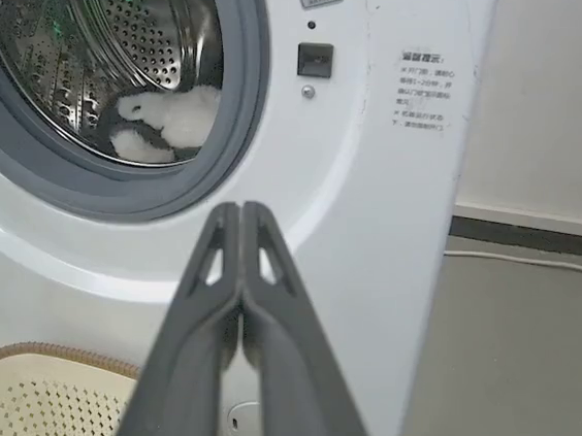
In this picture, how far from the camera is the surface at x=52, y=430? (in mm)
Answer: 583 mm
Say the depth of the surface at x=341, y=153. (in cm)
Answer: 35.2 cm
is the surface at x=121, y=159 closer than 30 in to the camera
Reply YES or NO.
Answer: YES
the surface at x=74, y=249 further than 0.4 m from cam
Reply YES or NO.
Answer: YES
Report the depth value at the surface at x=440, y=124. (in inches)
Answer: 12.2 in
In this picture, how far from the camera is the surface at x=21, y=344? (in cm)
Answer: 53.1 cm
